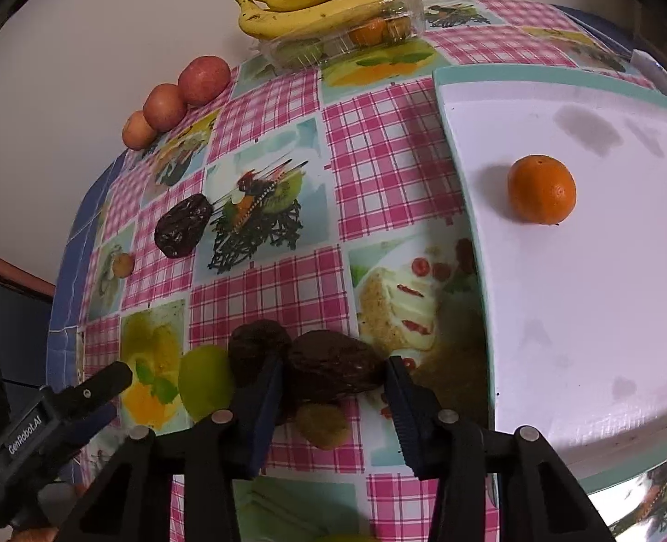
Q1. Is pixel column 220, row 309 further away from the camera than pixel column 258, row 480?
A1. Yep.

Q2. Is pixel column 289, row 251 further away from the camera than pixel column 484, row 260?
A2. Yep.

Q3. Is pixel column 484, row 394 further away from the camera than pixel column 223, row 76?
A3. Nope.

